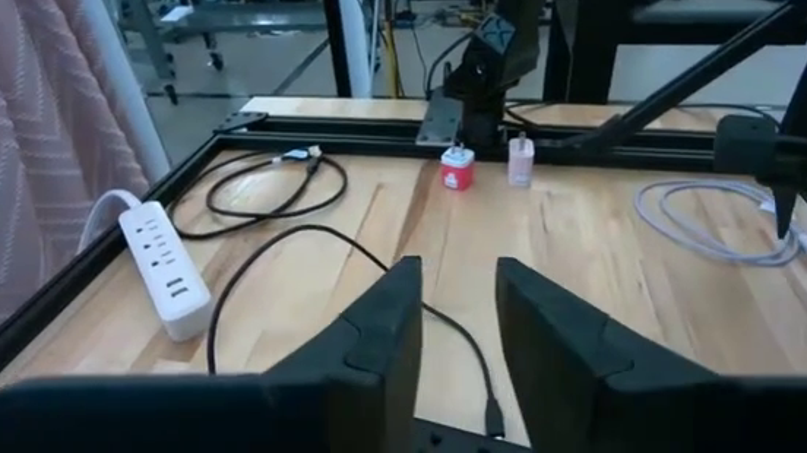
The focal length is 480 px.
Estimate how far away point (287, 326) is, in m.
0.412
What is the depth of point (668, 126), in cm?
67.4
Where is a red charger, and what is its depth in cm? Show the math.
Location: (459, 155)
Edge pixels: (458, 146), (458, 189)
Size in pixels = 189 - 146 = 43 px
Actual size ~ 5.1 cm
Distance = focal length * actual size / size in pixels = 480 * 5.1 / 43 = 56.9 cm
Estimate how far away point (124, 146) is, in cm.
123.7
